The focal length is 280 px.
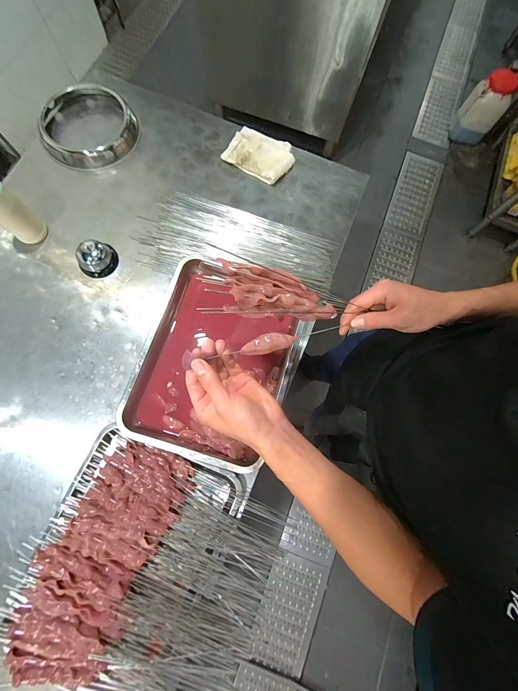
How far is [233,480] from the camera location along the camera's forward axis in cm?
51.5

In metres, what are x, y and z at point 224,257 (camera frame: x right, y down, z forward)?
(-0.078, -0.200, 0.633)

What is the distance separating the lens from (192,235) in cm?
63.4

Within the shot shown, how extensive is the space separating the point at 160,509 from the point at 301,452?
31.1cm

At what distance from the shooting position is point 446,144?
176.0 cm

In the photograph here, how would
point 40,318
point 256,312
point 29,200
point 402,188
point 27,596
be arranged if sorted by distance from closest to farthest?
point 256,312 → point 27,596 → point 40,318 → point 29,200 → point 402,188

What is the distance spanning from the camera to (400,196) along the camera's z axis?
1.618 m

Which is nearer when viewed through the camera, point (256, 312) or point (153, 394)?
point (256, 312)

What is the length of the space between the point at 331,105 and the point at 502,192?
1.038 m

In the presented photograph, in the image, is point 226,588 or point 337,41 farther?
point 337,41

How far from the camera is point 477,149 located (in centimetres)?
182.1

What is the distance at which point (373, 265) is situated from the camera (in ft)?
5.042

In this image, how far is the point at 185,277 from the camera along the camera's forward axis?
1.960 feet

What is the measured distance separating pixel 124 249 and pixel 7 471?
49.3cm

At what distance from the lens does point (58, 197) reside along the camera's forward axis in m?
0.654

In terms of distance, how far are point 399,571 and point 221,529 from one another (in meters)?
0.315

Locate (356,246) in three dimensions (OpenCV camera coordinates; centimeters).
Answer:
(56.0, -57.0, 160.3)

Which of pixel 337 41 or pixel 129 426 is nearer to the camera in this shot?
pixel 129 426

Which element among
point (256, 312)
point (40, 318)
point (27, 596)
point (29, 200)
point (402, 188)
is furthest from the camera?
point (402, 188)

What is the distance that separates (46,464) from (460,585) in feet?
2.118

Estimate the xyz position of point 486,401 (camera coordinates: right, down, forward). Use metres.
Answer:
(0.273, 0.068, 0.334)

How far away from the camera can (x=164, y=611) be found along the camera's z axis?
1.484ft

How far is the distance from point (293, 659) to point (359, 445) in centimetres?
132.2
